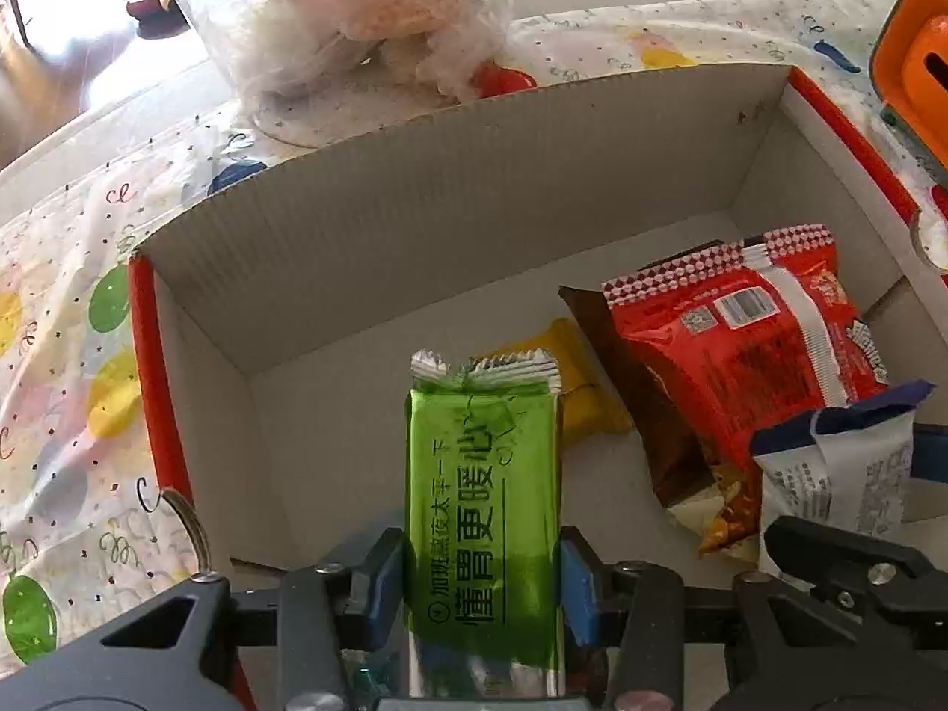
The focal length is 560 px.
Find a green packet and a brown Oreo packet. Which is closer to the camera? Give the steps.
Green packet: pixel (484, 488), depth ≈ 14.9 cm
Brown Oreo packet: pixel (679, 471), depth ≈ 21.1 cm
Comparison: 14.9 < 21.1
Closer to the camera: green packet
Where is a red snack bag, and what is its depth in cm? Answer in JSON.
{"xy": [750, 333], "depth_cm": 16.9}
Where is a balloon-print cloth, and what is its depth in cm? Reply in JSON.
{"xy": [31, 525], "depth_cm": 22.8}
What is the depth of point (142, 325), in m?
0.15
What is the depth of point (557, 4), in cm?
36.5
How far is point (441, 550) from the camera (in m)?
0.14
